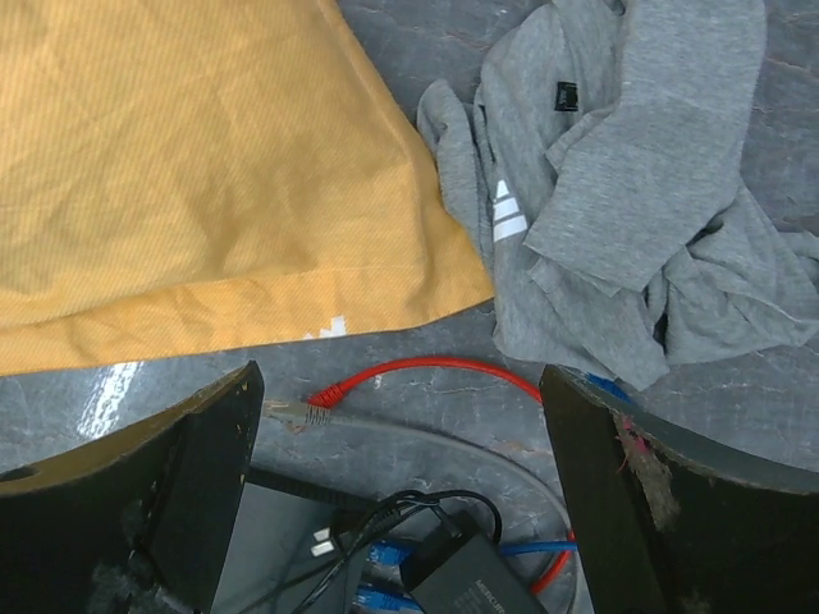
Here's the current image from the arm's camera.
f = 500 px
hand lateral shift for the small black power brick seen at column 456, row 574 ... Right 3.2 centimetres
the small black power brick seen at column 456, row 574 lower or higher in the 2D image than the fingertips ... Lower
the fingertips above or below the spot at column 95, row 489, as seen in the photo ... Above
